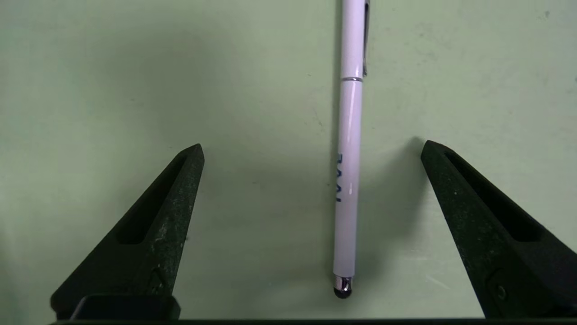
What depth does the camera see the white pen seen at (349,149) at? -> Maybe 4.7 in.
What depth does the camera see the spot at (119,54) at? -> Maybe 5.0 in.
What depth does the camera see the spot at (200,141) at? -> Maybe 5.0 in.
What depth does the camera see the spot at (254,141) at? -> Maybe 5.0 in.
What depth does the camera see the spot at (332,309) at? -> Maybe 5.1 in.
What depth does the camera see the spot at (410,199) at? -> Maybe 4.9 in.
